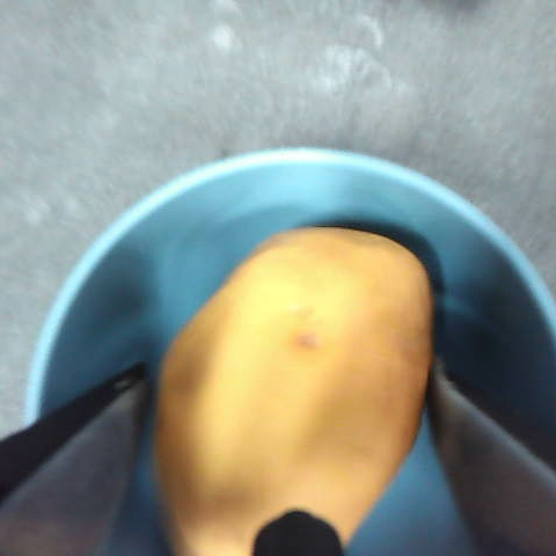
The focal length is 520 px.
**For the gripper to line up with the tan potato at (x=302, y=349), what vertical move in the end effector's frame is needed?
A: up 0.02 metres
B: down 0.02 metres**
A: up 0.02 metres

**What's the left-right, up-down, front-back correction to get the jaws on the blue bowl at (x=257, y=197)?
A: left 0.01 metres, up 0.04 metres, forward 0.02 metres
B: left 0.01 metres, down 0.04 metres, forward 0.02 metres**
A: left 0.01 metres, up 0.04 metres, forward 0.02 metres

